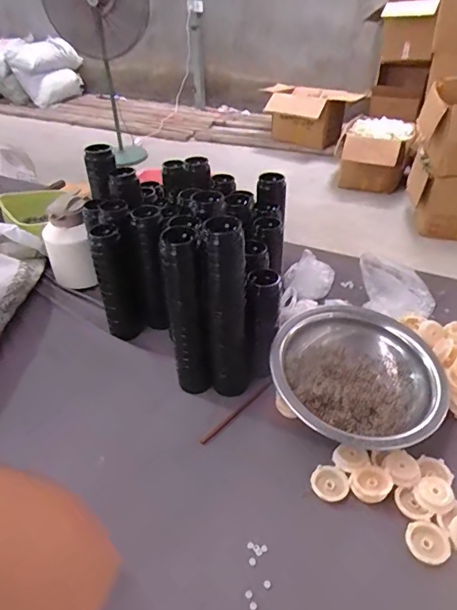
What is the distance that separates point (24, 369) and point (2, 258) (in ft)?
1.305

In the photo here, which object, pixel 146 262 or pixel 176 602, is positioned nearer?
pixel 176 602

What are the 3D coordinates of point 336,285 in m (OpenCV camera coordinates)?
(0.293, -0.053, 1.252)

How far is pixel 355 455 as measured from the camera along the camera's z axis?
0.766 metres

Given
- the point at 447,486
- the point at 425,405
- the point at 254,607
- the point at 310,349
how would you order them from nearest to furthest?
the point at 254,607
the point at 447,486
the point at 425,405
the point at 310,349

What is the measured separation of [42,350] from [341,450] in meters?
0.669

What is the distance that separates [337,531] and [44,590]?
1.921 ft

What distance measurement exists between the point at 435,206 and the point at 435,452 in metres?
2.159

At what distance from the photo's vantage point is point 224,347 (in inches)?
34.25

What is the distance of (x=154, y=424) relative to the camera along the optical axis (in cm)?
89.4

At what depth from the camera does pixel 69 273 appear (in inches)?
50.76

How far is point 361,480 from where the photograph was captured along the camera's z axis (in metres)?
0.737

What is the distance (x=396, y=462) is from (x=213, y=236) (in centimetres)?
47.0

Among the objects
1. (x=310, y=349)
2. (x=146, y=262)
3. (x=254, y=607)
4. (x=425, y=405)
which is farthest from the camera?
(x=146, y=262)

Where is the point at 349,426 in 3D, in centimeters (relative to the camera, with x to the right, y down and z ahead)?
(20.0, 20.2, 76.3)

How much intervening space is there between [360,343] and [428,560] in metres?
0.366

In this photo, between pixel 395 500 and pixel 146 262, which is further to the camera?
pixel 146 262

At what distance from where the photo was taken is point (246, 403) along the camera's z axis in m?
0.902

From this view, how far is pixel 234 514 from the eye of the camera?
2.386 feet

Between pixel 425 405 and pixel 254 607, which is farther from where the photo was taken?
pixel 425 405

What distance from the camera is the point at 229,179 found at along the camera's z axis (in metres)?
1.156

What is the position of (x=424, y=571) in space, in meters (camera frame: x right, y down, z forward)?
(0.274, 0.373, 0.644)

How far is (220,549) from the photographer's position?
0.679 m
